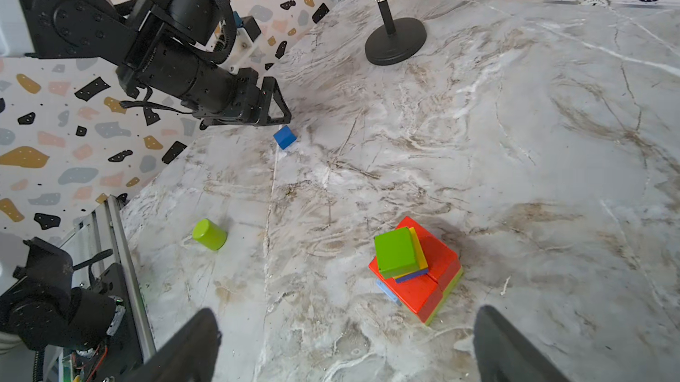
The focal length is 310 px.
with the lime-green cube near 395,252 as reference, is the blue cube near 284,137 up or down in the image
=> Up
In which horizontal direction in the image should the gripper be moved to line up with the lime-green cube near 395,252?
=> Right
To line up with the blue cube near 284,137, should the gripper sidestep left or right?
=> Left
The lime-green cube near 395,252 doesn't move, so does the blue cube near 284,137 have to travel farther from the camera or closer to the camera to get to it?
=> Closer
